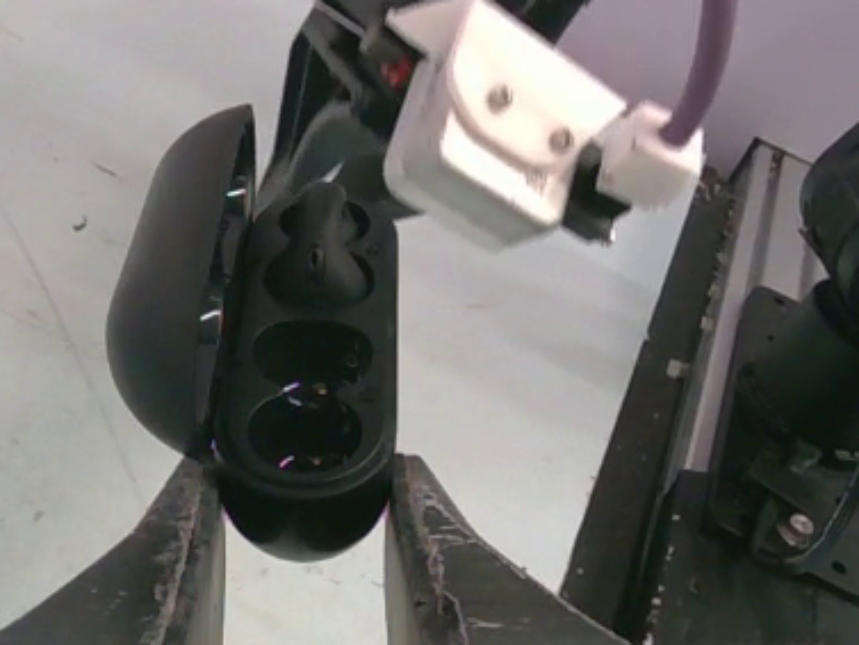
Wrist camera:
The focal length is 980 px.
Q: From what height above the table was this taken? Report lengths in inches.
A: 11 in
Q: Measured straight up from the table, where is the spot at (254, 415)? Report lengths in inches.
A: 7 in
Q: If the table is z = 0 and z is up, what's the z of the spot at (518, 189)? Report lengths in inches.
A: 6 in
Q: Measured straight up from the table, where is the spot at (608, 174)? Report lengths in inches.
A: 7 in
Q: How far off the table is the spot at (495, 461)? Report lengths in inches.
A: 0 in
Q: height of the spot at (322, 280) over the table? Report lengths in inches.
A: 7 in
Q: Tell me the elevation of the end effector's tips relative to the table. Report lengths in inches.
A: 6 in
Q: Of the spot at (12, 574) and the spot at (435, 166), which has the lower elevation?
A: the spot at (12, 574)
